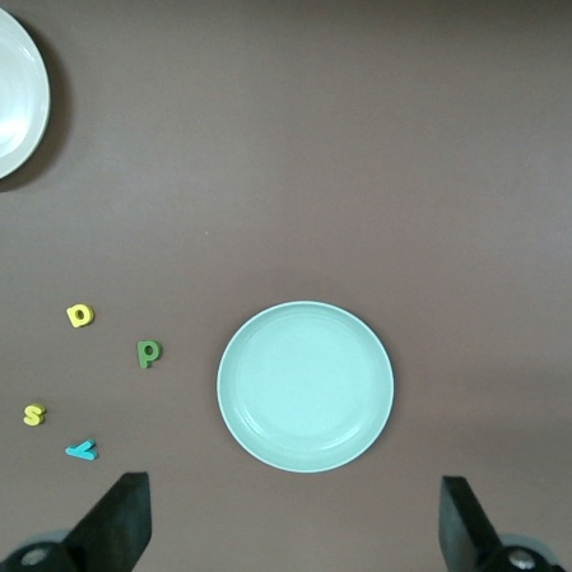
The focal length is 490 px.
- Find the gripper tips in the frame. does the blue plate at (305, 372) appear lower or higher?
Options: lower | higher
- higher
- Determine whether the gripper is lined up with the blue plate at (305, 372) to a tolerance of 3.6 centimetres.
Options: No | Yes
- No
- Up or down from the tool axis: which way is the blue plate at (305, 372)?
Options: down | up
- down
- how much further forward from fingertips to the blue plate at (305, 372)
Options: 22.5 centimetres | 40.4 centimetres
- 40.4 centimetres
